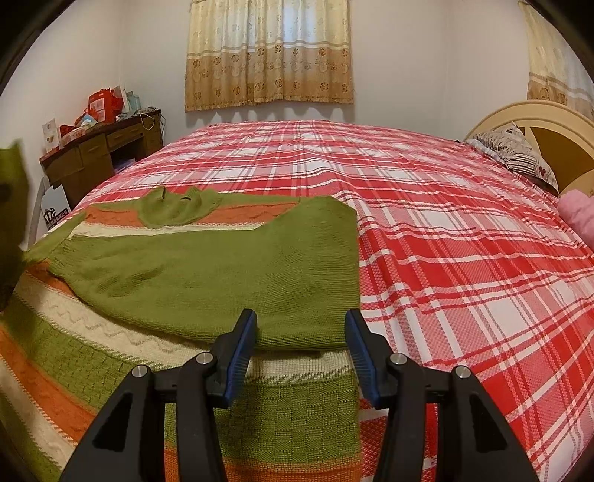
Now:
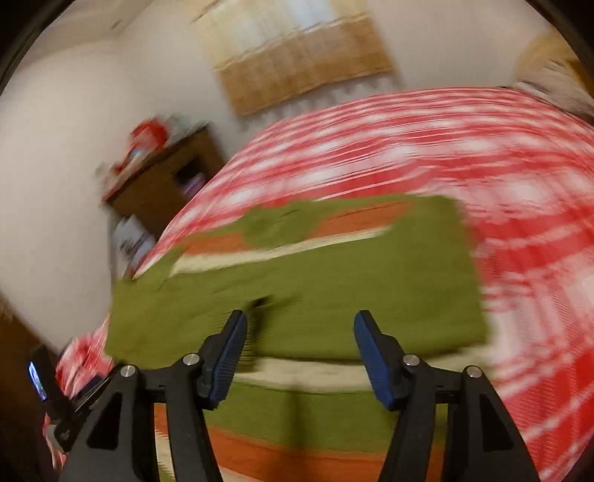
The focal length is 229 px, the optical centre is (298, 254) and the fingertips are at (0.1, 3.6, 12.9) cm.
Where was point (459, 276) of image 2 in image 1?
[332, 276]
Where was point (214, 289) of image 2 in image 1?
[97, 256]
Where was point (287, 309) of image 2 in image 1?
[151, 282]
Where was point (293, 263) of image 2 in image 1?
[172, 242]
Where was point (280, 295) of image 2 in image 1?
[150, 268]
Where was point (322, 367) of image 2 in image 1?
[162, 344]
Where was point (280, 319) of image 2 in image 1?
[141, 290]
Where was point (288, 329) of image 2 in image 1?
[145, 301]
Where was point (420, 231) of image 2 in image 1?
[301, 230]
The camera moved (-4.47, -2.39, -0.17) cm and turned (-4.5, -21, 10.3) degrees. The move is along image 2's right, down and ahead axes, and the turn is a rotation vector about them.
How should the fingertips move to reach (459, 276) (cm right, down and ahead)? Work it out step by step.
Match in image 1: (332, 276)
Lens distortion: too large to triangulate
Depth ≈ 14.8 cm
Right of the camera ≈ 12.8 cm
Down from the camera ≈ 1.7 cm
Offset = (right, down, depth) − fingertips = (12.8, 1.7, 14.8) − (0.1, 3.6, 12.9) = (12.7, -1.9, 1.9) cm
Would the fingertips close on that exact spot? no
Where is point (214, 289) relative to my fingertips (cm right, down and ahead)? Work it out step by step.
Match in image 1: (97, 256)
Lens distortion: too large to triangulate
Depth ≈ 24.8 cm
Right of the camera ≈ -9.7 cm
Down from the camera ≈ 4.0 cm
Offset = (right, down, depth) − fingertips = (-9.7, 4.0, 24.8) − (0.1, 3.6, 12.9) = (-9.8, 0.4, 11.9) cm
Would the fingertips close on that exact spot? no
